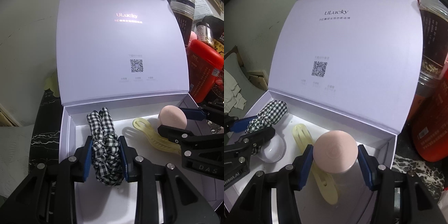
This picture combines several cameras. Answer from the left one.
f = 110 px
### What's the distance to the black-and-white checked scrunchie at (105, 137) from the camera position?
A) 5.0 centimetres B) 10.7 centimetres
B) 10.7 centimetres

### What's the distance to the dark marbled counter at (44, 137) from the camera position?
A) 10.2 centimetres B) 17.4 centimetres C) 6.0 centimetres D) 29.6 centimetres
B) 17.4 centimetres

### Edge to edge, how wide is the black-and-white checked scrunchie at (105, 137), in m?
0.027 metres.

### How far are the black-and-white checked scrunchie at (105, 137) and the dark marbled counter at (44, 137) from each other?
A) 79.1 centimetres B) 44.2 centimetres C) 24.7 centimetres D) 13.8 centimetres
D) 13.8 centimetres

